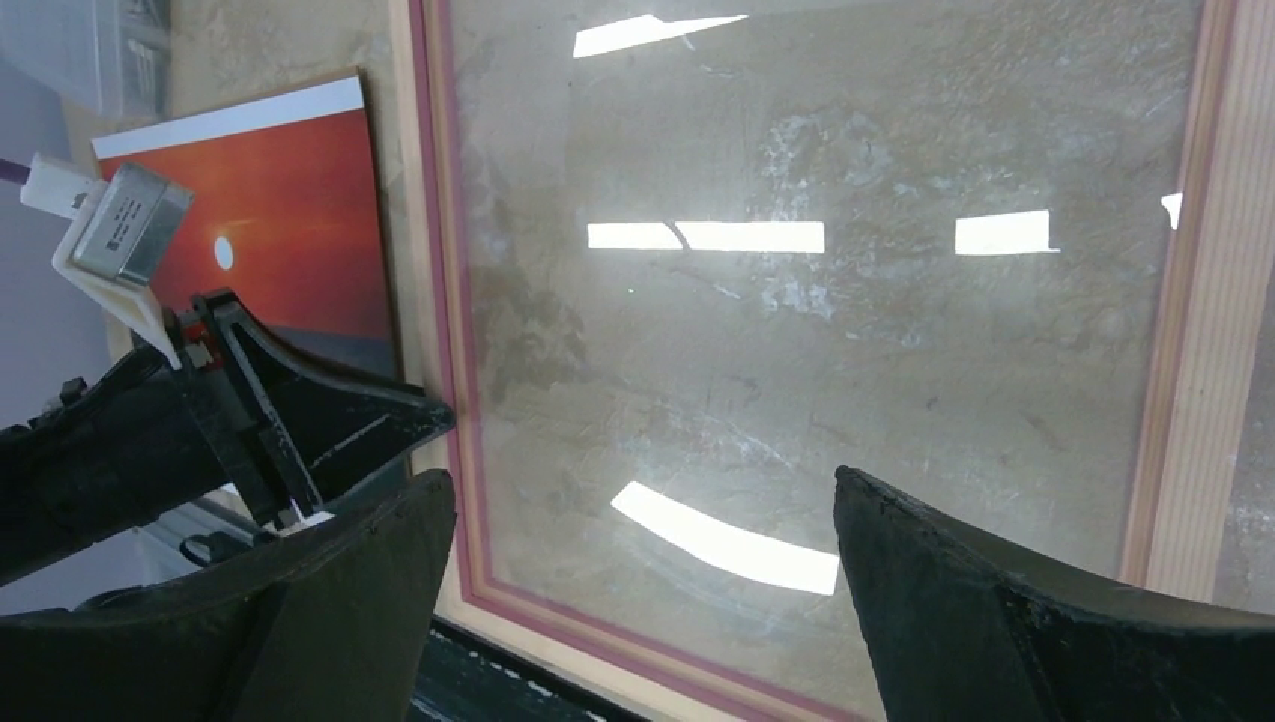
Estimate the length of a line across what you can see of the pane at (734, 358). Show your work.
Actual size ≈ 29.6 cm
Edge pixels: (471, 358), (1147, 358)
Size in the image = 1147 − 471 = 676 px
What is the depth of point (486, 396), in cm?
35.9
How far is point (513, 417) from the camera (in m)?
0.351
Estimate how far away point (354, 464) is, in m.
0.316
